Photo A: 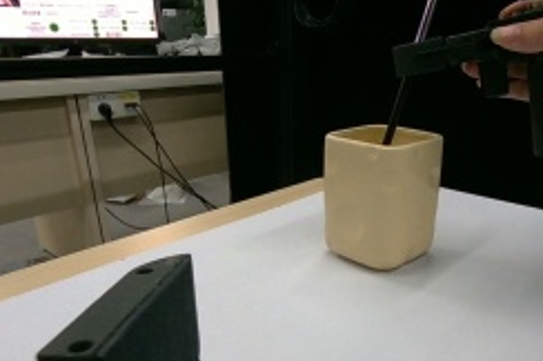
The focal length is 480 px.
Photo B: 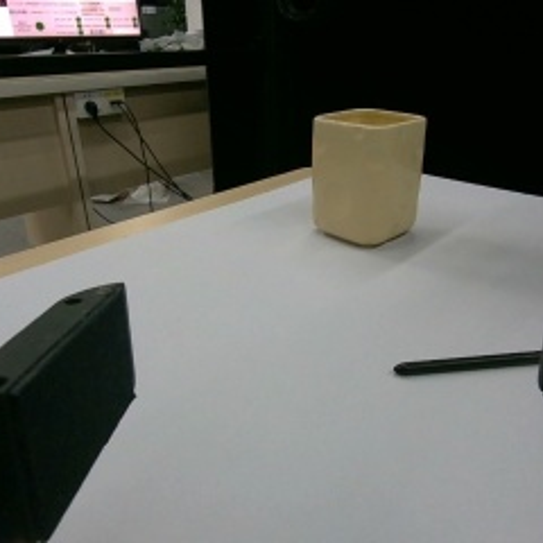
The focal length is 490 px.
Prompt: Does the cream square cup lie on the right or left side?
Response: right

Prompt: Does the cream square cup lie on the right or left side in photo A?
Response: right

